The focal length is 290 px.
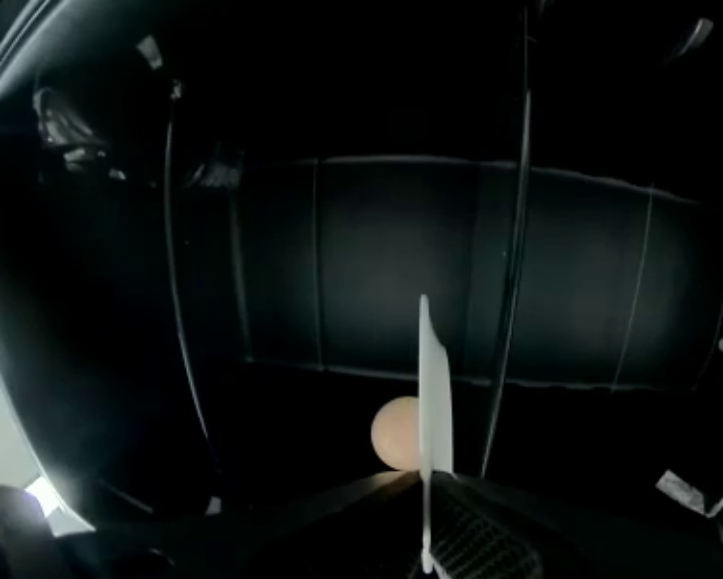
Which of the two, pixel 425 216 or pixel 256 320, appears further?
pixel 256 320

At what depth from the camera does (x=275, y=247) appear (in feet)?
1.400

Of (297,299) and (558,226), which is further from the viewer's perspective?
(297,299)

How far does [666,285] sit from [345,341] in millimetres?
474

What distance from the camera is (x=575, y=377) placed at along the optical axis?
1.063 ft

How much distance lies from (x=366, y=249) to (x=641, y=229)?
1.230 feet

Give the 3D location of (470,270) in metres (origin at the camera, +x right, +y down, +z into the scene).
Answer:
(0.136, -0.026, 0.349)

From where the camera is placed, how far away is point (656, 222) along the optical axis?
263 mm

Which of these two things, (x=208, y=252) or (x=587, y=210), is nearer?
(x=587, y=210)

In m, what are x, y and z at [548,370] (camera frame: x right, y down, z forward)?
(0.258, 0.110, 0.336)

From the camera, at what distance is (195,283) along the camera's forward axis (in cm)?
41.2

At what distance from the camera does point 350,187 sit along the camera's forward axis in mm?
380

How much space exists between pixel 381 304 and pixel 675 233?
0.432m

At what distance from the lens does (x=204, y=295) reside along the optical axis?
0.423 meters

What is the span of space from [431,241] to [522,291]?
135mm

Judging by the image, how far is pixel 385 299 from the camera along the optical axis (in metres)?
0.390

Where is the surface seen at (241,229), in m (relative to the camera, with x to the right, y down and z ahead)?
(-0.182, -0.091, 0.441)

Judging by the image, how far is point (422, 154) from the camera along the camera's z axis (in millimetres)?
346

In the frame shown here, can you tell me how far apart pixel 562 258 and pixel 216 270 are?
48.7 centimetres

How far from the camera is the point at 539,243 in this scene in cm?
32.1
